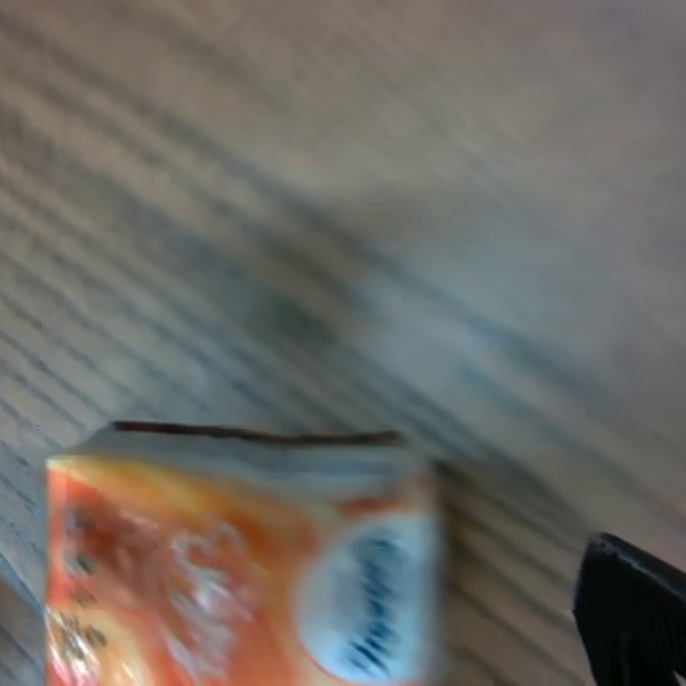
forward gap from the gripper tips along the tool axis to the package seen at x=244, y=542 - 0.013 m
